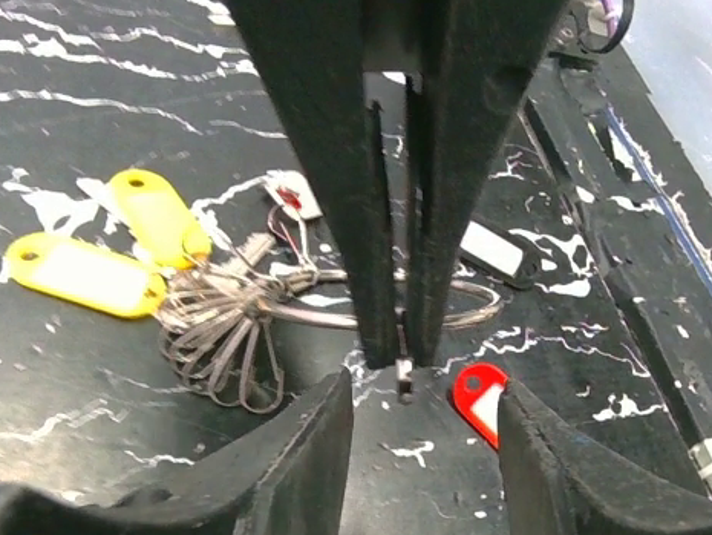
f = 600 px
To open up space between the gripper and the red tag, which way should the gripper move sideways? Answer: left
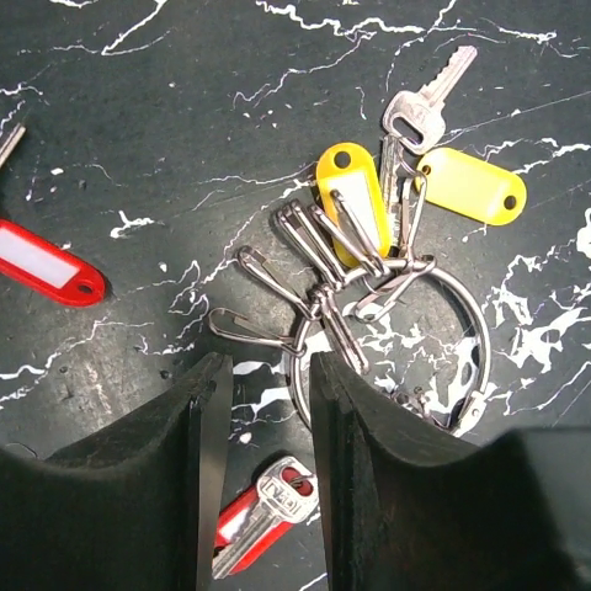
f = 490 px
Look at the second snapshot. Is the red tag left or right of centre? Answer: left
